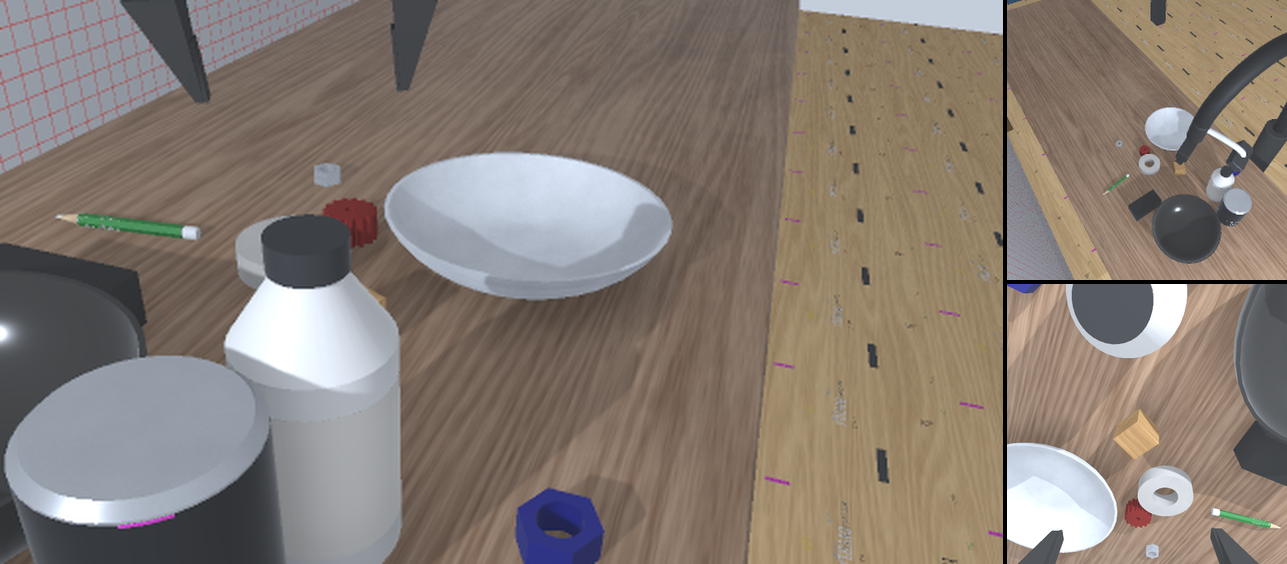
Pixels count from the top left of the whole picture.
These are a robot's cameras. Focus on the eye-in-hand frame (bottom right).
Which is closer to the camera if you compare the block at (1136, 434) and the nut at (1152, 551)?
the block

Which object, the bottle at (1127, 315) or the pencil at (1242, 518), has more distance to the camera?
the pencil

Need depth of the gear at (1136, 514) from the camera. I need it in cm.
31.9 cm

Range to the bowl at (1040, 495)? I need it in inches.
13.1 in

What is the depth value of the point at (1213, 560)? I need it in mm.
393 mm

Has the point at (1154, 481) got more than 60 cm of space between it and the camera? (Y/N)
N

